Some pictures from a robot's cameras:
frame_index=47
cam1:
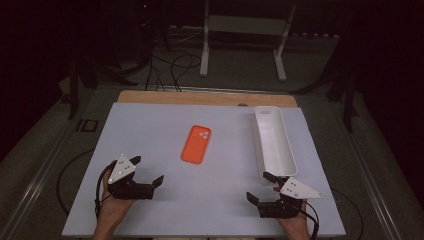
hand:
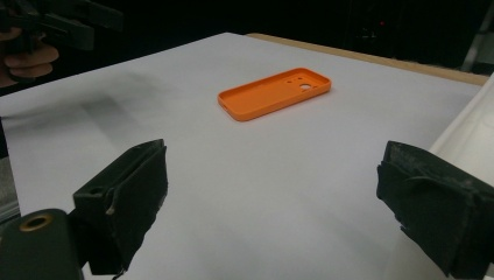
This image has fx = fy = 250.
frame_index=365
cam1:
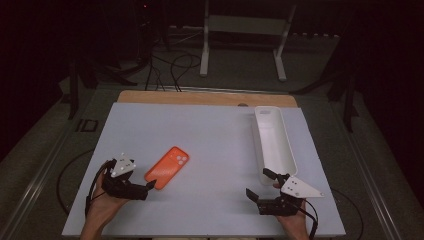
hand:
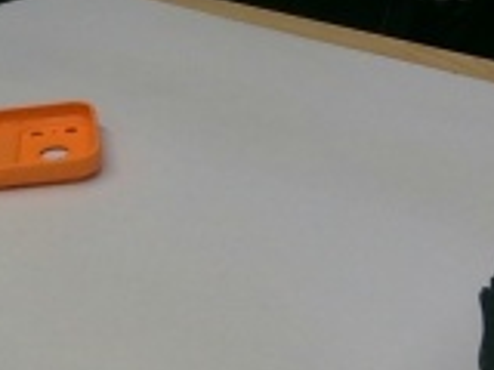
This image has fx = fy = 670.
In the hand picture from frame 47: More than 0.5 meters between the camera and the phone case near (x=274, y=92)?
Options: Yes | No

No

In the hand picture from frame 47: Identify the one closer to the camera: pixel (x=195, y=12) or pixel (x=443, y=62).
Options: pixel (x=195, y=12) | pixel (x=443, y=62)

pixel (x=195, y=12)

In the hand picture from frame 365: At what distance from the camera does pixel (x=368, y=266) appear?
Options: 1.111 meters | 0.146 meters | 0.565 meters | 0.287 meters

0.287 meters

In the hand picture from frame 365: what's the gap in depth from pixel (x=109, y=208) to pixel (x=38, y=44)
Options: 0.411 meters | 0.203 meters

0.203 meters

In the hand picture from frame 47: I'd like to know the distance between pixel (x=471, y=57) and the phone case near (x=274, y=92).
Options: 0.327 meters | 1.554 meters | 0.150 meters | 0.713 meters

1.554 meters

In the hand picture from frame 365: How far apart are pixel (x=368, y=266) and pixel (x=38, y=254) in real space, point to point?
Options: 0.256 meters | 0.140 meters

0.140 meters

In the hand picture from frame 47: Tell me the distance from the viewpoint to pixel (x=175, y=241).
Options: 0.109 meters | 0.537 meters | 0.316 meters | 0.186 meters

0.186 meters

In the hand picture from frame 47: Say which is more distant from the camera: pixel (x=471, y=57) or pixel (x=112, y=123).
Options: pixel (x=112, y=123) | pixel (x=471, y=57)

pixel (x=471, y=57)

